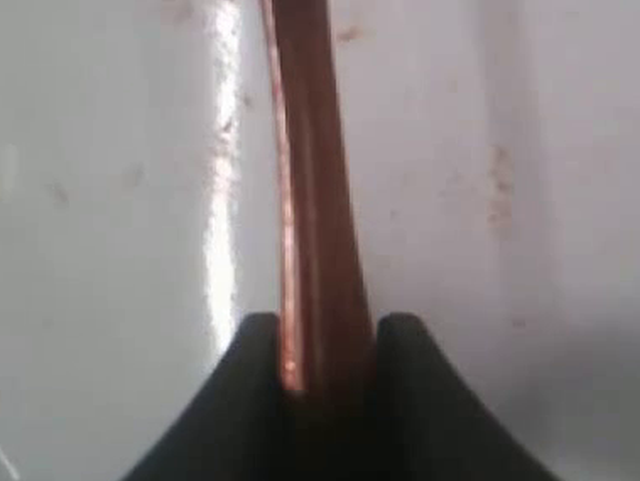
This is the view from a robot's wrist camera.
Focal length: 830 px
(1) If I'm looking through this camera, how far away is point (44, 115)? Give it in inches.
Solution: 6.8 inches
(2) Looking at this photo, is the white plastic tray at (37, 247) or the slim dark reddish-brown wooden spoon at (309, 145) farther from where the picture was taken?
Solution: The white plastic tray
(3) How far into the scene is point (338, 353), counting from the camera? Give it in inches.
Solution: 3.9 inches
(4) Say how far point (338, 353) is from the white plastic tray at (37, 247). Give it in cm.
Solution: 9.7 centimetres
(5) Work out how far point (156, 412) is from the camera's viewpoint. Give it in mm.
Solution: 165 millimetres
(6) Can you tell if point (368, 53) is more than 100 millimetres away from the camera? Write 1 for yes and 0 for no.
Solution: 1
